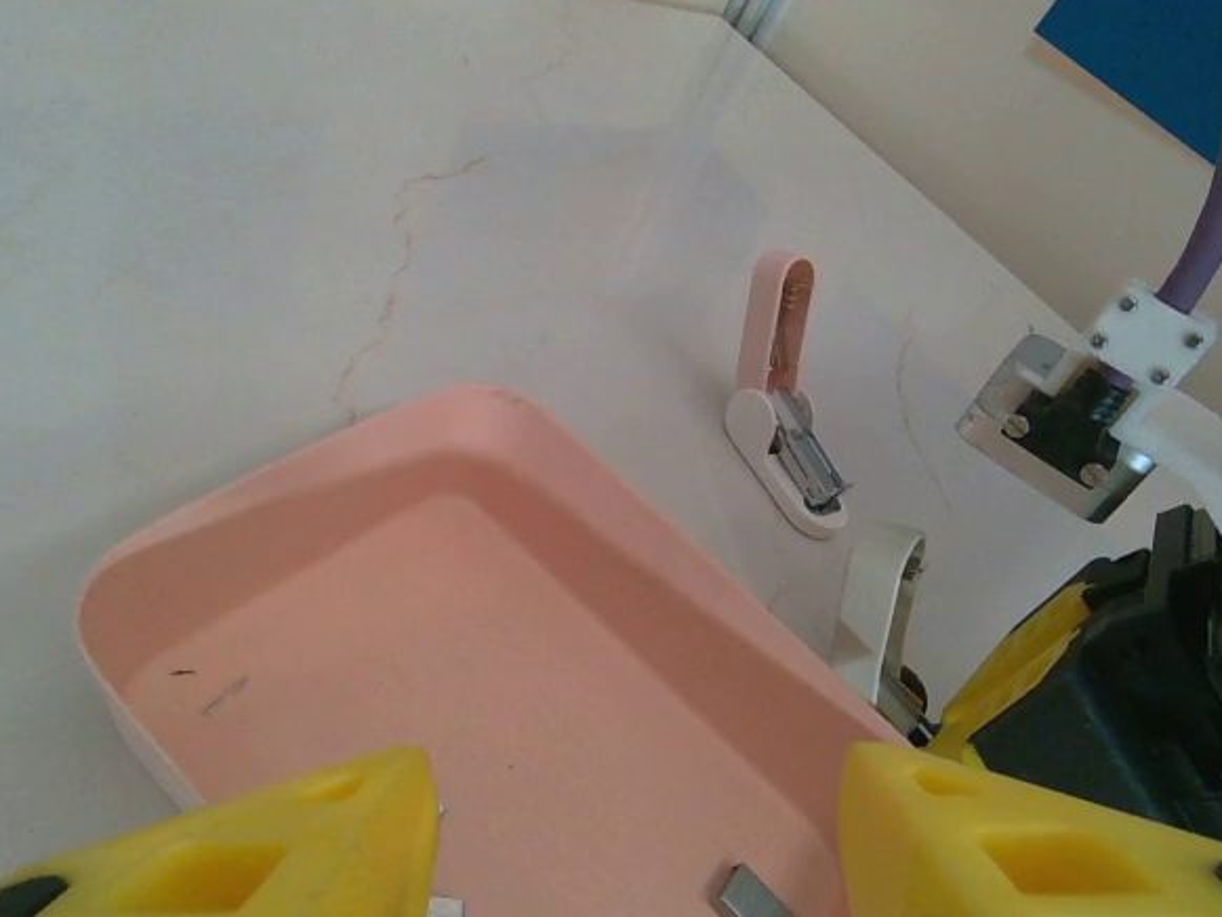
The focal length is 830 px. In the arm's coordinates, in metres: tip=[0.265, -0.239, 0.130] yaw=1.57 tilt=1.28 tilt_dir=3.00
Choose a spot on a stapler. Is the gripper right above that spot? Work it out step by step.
Stapler: at (882, 604)
Where the gripper would land: below the image
Offset right in the image ≈ 0.104 m
Offset up in the image ≈ 0.099 m
Image right, in the arm's axes = (cos(yaw), sin(yaw)) = (cos(1.57), sin(1.57)) = (0.001, 1.000)
Image up, in the arm's axes = (-sin(yaw), cos(yaw)) = (-1.000, 0.001)
Move = offset right * image right + offset up * image up = 0.104 * (0.001, 1.000) + 0.099 * (-1.000, 0.001) = (-0.099, 0.104) m
Goal = tip + move = (0.265, -0.239) + (-0.099, 0.104) = (0.166, -0.135) m
Distance to move = sqrt((-0.099)^2 + 0.104^2) = 0.144 m
Lined up (within 0.02 m)? 0.144 >= 0.02, so no
